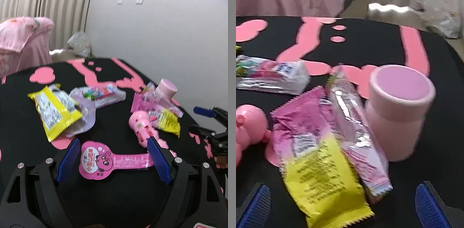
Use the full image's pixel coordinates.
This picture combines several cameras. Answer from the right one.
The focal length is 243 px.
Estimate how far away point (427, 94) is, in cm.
16.9
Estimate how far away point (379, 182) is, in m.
0.15
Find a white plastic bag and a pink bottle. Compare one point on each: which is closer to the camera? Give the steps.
White plastic bag: pixel (440, 6), depth ≈ 144.7 cm
Pink bottle: pixel (397, 108), depth ≈ 16.7 cm
Compare the depths: 16.7 < 144.7
Closer to the camera: pink bottle
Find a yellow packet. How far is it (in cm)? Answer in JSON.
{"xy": [326, 186], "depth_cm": 16.2}
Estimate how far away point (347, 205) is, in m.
0.16
